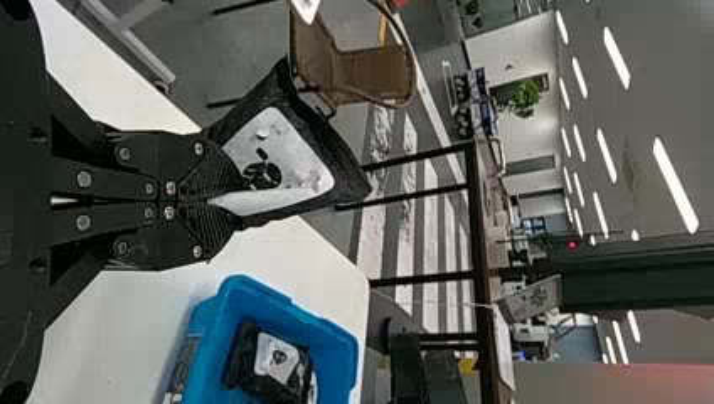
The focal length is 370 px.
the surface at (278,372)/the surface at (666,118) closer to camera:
surface at (278,372)
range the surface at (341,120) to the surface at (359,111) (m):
0.41
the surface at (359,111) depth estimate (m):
3.05
